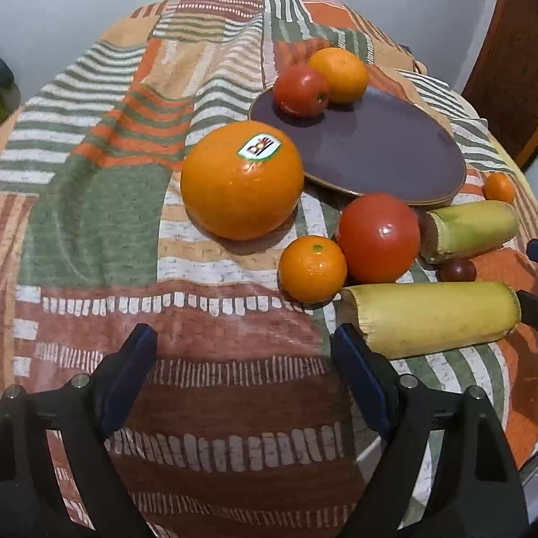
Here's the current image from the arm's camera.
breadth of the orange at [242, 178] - 6.2 centimeters
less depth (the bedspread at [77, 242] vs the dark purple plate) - the bedspread
